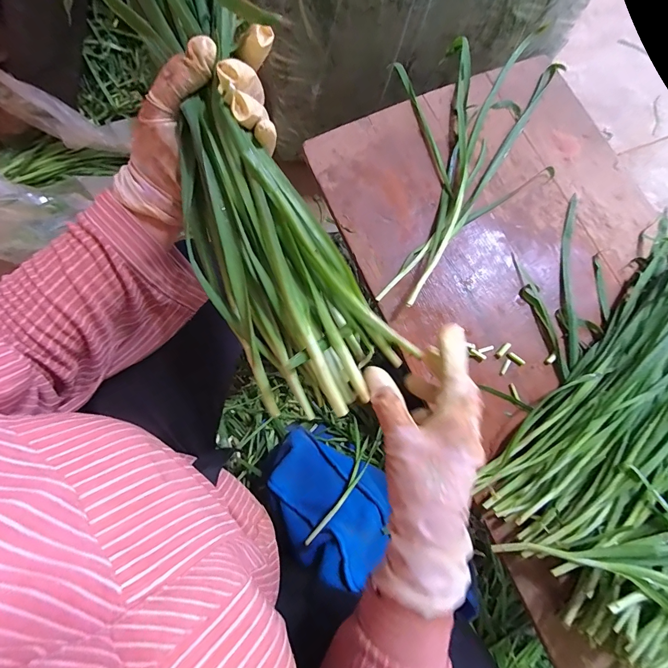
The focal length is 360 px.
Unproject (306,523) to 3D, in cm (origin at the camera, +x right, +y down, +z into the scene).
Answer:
(-3.6, 24.7, 47.4)

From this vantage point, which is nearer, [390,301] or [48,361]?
[48,361]

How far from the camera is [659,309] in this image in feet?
1.476

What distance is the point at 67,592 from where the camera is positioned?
0.161 metres

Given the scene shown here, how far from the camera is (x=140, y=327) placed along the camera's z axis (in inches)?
13.41

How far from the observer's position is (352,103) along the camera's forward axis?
2.343 feet

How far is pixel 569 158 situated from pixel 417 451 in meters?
0.533

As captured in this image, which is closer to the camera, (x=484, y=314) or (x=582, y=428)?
(x=582, y=428)

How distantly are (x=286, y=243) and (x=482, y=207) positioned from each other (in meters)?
0.370

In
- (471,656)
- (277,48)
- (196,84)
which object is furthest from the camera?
(277,48)

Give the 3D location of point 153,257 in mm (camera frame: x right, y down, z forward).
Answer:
(-152, -64, 305)

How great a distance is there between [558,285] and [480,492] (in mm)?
292

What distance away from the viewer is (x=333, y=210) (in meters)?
0.518

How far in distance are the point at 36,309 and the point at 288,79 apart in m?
0.655

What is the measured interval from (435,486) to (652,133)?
126.0 centimetres

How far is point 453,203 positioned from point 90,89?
92.6 cm

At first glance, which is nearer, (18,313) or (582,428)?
(18,313)

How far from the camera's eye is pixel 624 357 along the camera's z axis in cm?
43.8

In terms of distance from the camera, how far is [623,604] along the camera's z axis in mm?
344

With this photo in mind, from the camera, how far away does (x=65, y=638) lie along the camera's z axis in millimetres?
149

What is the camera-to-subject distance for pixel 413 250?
498mm

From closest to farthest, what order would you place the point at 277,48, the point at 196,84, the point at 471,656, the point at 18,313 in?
the point at 196,84
the point at 18,313
the point at 471,656
the point at 277,48

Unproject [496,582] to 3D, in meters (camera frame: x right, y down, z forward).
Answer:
(0.294, 0.449, 0.657)
